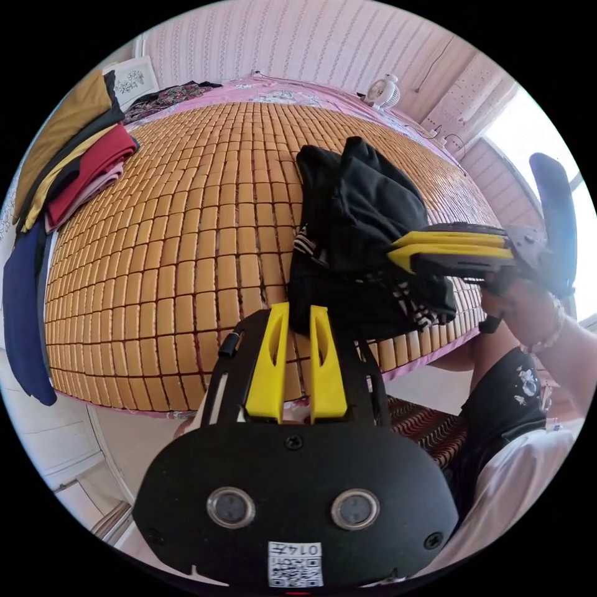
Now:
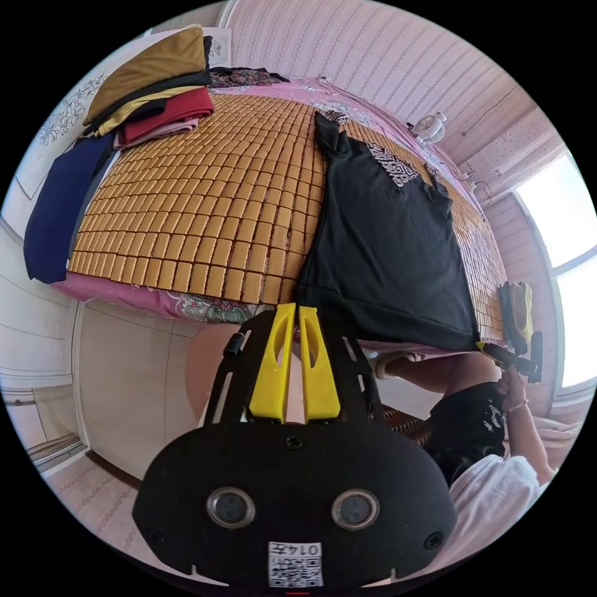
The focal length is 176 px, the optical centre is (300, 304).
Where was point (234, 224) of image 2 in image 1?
[188, 305]
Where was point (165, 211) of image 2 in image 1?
[108, 308]
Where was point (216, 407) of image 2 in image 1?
on the gripper
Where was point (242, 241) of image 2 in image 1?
[206, 329]
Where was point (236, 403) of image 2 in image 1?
on the gripper
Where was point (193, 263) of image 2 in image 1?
[162, 374]
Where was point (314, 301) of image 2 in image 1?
hidden
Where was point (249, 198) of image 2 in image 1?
[196, 256]
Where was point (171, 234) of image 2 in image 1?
[125, 340]
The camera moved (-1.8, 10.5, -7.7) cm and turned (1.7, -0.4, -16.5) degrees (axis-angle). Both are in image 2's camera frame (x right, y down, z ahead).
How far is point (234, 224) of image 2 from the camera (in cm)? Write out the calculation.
Match in image 1: (188, 305)
Lens distortion: too large to triangulate
Depth ≈ 26.8 cm
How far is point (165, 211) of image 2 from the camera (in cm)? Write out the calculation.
Match in image 1: (108, 308)
Lens distortion: too large to triangulate
Depth ≈ 24.1 cm
